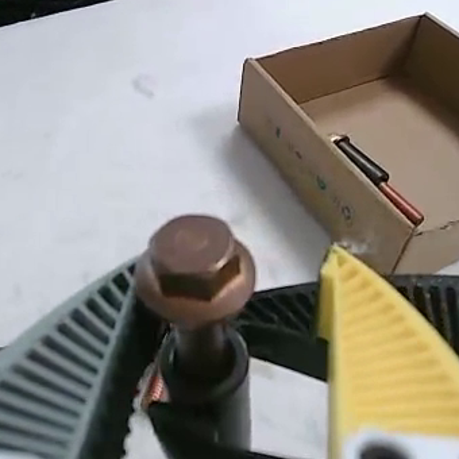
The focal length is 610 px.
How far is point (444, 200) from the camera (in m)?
0.450
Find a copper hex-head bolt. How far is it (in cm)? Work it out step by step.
Location: (196, 270)
Edges: (136, 269), (241, 310)
Apparent size = √((241 - 136)² + (310 - 269)²) = 113 px
Physical size ≈ 2.1 cm
Distance = focal length · physical size / apparent size = 610 · 2.1 / 113 = 11.3 cm
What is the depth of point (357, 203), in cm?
38.1
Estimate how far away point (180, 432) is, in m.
0.139
